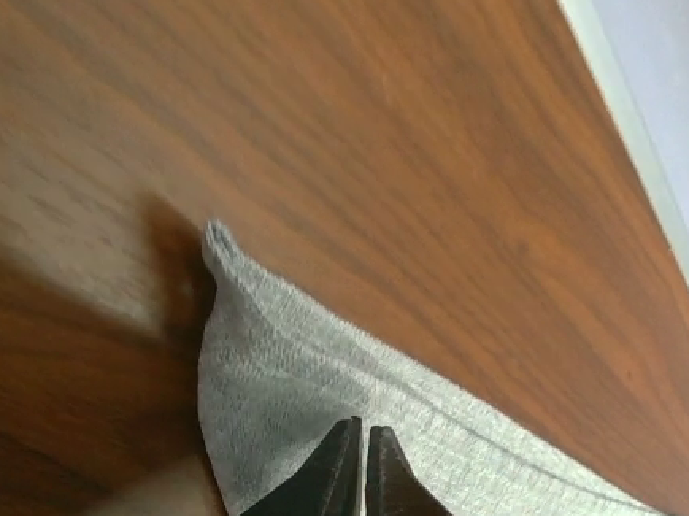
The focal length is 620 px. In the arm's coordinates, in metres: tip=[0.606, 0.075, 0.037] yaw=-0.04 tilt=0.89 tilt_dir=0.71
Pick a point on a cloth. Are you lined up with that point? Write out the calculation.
Cloth: at (284, 367)
Spot straight below the gripper: (317, 410)
Gap right in the picture ≈ -0.015 m
Gap up in the picture ≈ 0.017 m
Picture right, in the arm's axes = (cos(yaw), sin(yaw)) = (cos(-0.04), sin(-0.04)) = (0.999, -0.040)
Picture up, in the arm's axes = (-sin(yaw), cos(yaw)) = (0.040, 0.999)
Move = gap right × picture right + gap up × picture up = -0.015 × (0.999, -0.040) + 0.017 × (0.040, 0.999) = (-0.014, 0.018) m
New position = tip + move = (0.606, 0.075) + (-0.014, 0.018) = (0.592, 0.093) m
Distance to move = √((-0.014)² + 0.018²) = 0.023 m
Lined up (within 0.02 m)? 0.023 ≥ 0.02, so no
